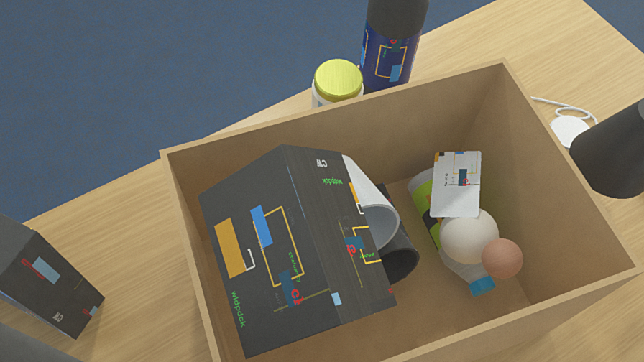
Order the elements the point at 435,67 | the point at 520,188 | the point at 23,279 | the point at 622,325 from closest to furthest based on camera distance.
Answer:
the point at 23,279 < the point at 520,188 < the point at 622,325 < the point at 435,67

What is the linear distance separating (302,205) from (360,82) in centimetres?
29.1

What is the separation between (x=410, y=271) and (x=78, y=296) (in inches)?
14.64

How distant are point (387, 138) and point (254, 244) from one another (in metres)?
0.271

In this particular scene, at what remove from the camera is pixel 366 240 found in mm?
481

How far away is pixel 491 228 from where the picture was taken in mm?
619

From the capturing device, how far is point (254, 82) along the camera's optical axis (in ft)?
5.495

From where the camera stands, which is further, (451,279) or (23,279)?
(451,279)

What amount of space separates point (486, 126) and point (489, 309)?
0.747ft

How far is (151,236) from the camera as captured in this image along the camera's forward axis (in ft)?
2.399

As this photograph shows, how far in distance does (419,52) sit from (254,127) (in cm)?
43.9

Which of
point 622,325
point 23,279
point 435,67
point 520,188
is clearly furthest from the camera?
point 435,67

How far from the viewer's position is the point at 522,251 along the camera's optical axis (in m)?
0.683

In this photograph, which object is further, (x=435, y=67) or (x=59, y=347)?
(x=435, y=67)

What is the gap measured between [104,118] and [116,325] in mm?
1054

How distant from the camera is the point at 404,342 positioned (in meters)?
0.672

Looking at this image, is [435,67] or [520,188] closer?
[520,188]

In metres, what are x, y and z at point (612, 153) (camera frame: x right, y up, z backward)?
(0.287, 0.027, -0.551)

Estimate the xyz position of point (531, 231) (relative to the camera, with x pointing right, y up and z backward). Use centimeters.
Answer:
(24.4, -5.9, -64.9)

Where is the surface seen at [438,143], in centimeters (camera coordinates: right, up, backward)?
(15.1, 4.9, -72.3)

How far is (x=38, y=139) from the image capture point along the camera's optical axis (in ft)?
5.094

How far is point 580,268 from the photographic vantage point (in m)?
0.578

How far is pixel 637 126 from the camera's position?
0.524m
